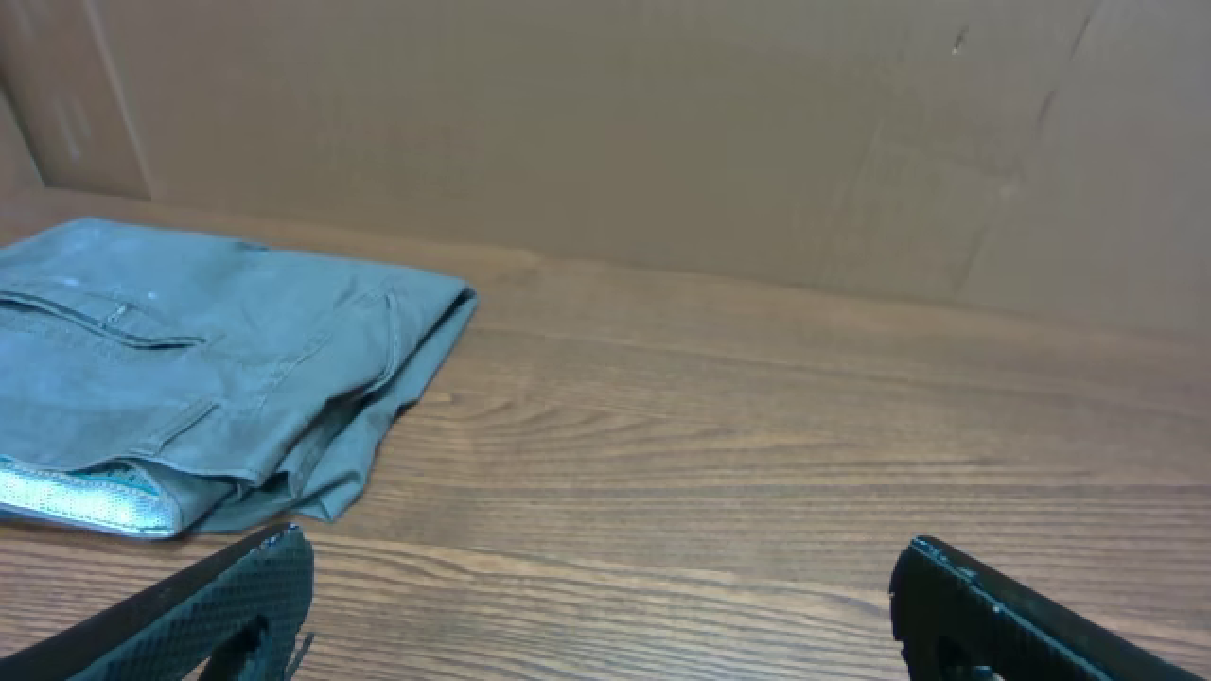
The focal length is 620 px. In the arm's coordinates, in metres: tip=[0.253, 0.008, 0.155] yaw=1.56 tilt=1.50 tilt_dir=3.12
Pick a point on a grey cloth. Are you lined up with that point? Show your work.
Grey cloth: at (216, 360)
Spot straight below the gripper: below the image
Offset right in the image ≈ -0.196 m
Offset up in the image ≈ 0.218 m
Image right, in the arm's axes = (cos(yaw), sin(yaw)) = (cos(1.56), sin(1.56)) = (0.011, 1.000)
Image up, in the arm's axes = (-sin(yaw), cos(yaw)) = (-1.000, 0.011)
Move = offset right × image right + offset up × image up = -0.196 × (0.011, 1.000) + 0.218 × (-1.000, 0.011) = (-0.220, -0.194) m
New position = tip + move = (0.253, 0.008) + (-0.220, -0.194) = (0.033, -0.186) m
Length of the move = √((-0.220)² + (-0.194)²) = 0.293 m
Lined up (within 0.02 m)? 0.293 ≥ 0.02, so no
